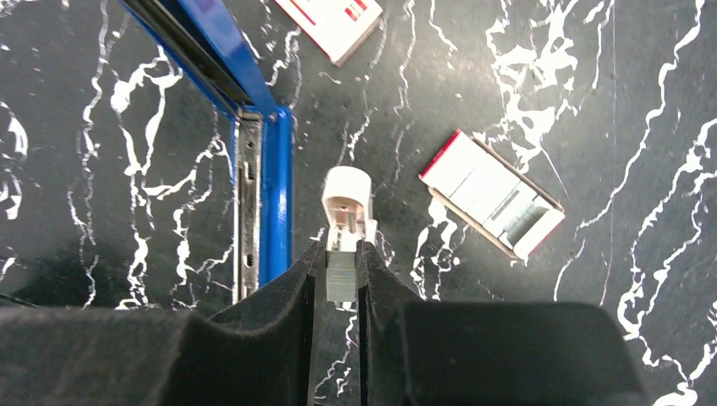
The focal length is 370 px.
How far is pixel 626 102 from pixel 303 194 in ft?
0.644

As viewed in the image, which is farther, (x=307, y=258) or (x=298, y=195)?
(x=298, y=195)

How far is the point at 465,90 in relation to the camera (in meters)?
0.212

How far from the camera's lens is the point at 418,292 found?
0.247 meters

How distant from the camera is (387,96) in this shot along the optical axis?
0.218m

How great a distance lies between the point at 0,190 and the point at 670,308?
0.472 metres

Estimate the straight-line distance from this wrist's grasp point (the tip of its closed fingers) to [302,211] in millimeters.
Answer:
100

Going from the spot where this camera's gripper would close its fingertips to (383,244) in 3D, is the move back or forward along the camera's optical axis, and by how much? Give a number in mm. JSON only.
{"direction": "forward", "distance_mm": 93}

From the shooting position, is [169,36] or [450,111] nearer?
[169,36]

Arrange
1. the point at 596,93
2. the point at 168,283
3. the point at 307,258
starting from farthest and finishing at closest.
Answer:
1. the point at 168,283
2. the point at 596,93
3. the point at 307,258

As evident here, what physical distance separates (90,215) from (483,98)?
28.3cm

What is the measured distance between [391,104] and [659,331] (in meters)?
0.224

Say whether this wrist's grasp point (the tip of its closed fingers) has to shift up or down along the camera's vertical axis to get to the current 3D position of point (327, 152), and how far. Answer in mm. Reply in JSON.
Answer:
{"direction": "up", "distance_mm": 52}

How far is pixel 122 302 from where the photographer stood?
282 mm

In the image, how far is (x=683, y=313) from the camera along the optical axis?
0.227m

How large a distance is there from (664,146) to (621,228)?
51 mm

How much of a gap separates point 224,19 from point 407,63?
0.356 feet

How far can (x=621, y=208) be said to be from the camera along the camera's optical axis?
216 millimetres

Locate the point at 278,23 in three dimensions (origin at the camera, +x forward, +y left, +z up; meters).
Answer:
(0.216, 0.048, 0.109)

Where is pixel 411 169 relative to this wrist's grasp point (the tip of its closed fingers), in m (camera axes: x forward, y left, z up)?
(0.078, -0.040, 0.041)

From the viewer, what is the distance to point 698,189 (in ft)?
0.683

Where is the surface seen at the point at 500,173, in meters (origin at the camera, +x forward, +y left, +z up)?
(0.212, -0.082, 0.019)

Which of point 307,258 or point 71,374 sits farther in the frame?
point 307,258

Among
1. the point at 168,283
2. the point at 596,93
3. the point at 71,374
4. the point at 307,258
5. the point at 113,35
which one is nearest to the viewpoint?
the point at 71,374

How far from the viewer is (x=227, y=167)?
0.796ft

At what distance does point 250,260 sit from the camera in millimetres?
229

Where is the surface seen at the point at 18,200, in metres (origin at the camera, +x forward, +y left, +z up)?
(0.271, 0.255, 0.004)
